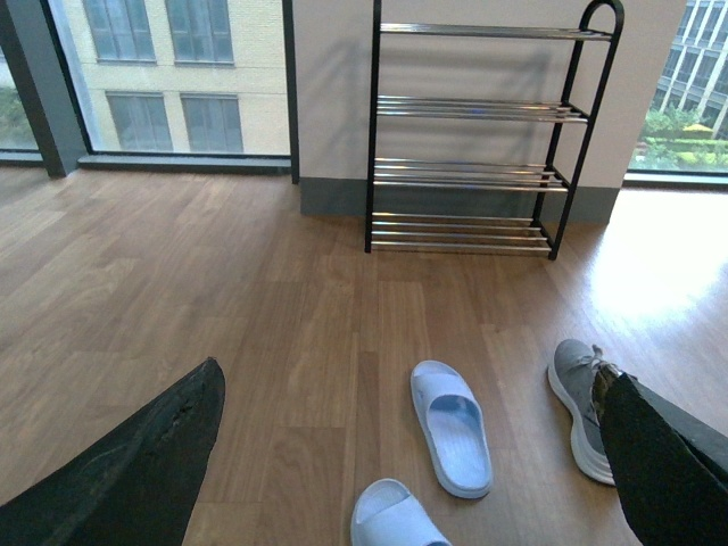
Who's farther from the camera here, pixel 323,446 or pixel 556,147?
pixel 556,147
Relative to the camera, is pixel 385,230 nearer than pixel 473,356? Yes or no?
no
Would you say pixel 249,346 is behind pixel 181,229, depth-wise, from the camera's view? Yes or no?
no
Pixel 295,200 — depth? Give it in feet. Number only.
4.9
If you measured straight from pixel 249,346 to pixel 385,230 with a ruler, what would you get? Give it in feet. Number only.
1.9
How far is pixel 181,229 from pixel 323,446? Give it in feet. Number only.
2.9
